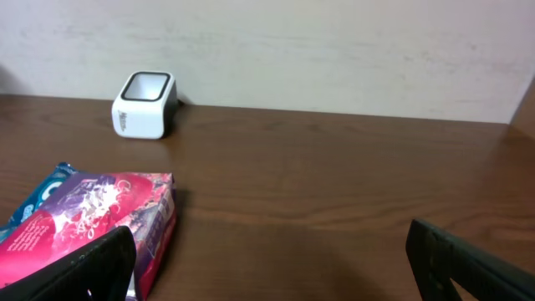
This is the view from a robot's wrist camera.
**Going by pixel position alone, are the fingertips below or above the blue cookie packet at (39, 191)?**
Below

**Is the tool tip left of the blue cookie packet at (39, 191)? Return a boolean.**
False

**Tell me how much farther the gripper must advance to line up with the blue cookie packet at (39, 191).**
7.3 in

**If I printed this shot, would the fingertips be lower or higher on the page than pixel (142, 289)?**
Higher

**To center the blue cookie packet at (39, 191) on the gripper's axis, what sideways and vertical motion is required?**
10.2 in to the left and 4.0 in down

